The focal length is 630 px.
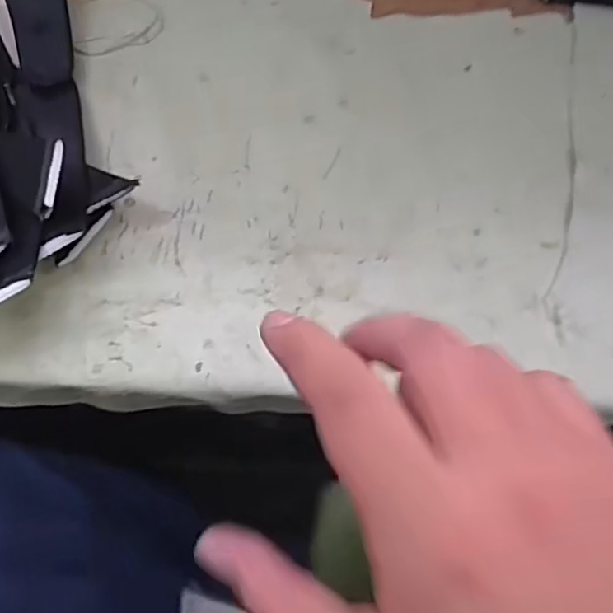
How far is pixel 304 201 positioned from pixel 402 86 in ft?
0.444

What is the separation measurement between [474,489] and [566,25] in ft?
1.618

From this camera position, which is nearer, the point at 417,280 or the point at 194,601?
the point at 194,601

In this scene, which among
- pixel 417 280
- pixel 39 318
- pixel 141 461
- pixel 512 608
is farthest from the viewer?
pixel 141 461

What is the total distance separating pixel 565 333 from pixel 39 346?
1.132ft

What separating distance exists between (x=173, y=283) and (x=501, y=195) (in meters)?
0.246

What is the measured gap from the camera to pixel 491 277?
449 mm

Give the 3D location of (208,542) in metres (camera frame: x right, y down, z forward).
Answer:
(-0.032, 0.073, 0.205)

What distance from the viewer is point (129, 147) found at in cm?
44.3

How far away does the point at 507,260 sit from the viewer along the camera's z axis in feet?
1.486

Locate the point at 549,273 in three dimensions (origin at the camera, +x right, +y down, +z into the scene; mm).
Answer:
(167, -25, 455)

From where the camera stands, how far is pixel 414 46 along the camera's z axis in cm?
51.2

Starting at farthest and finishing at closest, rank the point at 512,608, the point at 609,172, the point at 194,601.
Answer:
the point at 609,172, the point at 194,601, the point at 512,608

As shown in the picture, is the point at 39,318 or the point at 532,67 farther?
the point at 532,67

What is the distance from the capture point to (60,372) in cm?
38.9

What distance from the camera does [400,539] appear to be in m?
0.177

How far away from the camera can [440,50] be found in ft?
1.685

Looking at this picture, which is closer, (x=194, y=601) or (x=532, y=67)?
(x=194, y=601)

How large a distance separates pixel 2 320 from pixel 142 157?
0.149 m

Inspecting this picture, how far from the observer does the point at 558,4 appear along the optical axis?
21.28 inches

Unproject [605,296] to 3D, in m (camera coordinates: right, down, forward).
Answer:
(0.203, -0.010, 0.456)

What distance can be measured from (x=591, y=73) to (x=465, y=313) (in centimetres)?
24.8

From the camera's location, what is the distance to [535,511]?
178 mm
